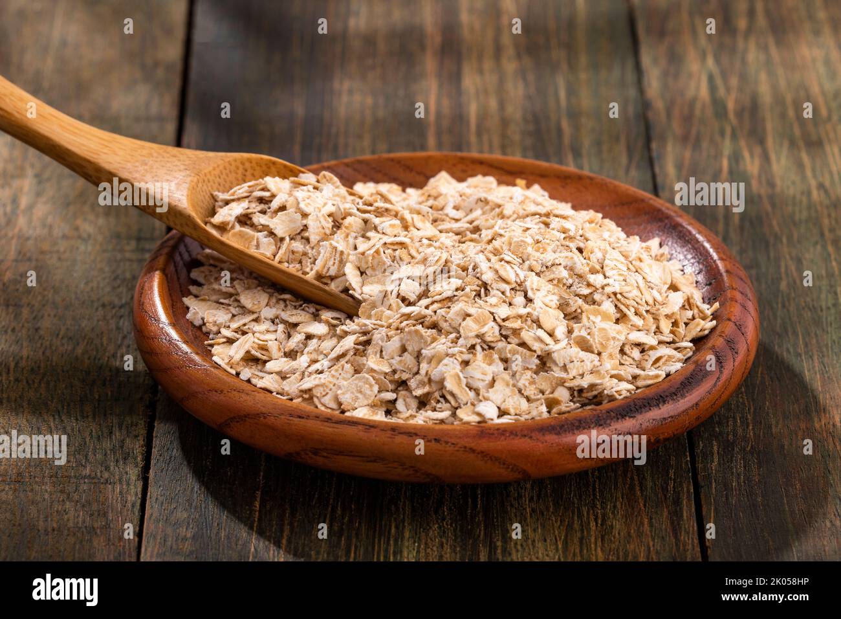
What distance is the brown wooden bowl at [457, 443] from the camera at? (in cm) About 31.0 cm.
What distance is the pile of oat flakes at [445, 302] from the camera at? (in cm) About 33.8 cm.
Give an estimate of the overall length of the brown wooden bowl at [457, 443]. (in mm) That's around 145 mm.
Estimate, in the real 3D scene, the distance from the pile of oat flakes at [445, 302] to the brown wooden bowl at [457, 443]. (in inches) It comes to 1.7 in.
